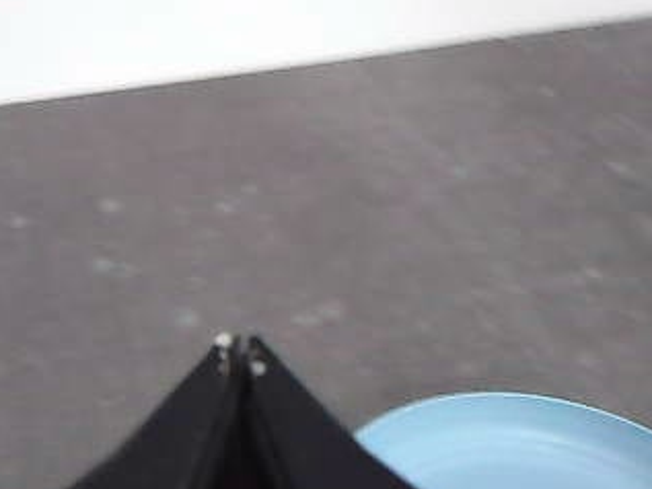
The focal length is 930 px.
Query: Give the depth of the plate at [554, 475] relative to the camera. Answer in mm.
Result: Close to 457 mm.
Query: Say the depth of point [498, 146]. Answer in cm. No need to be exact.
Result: 74 cm from the camera.
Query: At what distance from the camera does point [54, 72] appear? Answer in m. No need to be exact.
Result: Around 0.79 m.
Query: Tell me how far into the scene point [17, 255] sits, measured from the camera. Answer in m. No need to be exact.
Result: Around 0.60 m.
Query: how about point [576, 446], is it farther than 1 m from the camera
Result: No.
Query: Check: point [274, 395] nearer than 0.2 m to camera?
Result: Yes.
